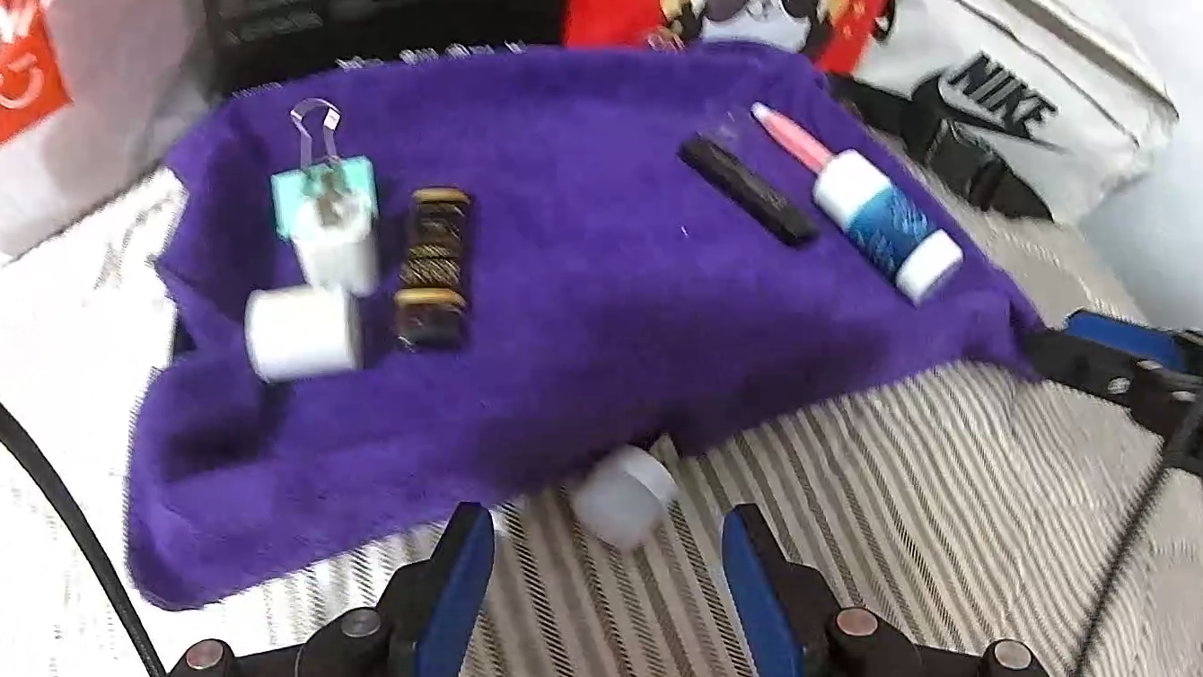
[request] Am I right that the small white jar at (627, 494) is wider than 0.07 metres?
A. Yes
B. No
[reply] B.
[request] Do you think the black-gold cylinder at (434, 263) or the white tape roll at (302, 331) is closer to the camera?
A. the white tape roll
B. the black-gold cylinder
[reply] A.
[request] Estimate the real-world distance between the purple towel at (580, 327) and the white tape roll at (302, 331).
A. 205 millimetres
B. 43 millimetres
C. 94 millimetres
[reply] C.
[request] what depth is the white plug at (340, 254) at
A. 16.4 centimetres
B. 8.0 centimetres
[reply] A.
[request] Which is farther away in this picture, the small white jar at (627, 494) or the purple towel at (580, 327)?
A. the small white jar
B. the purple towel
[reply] B.
